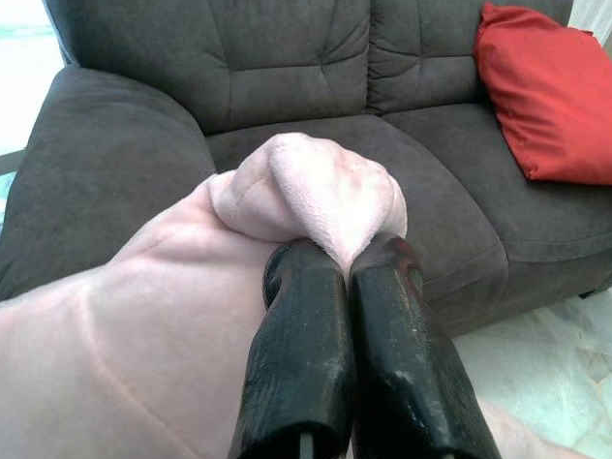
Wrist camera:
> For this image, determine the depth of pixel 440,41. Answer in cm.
99.8 cm.
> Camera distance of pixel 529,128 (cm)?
84.7 cm.
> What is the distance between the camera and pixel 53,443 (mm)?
114 mm.
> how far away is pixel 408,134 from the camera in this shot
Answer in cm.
92.5 cm.
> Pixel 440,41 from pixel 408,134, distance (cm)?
28.8 cm.
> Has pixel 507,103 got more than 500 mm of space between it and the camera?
Yep.
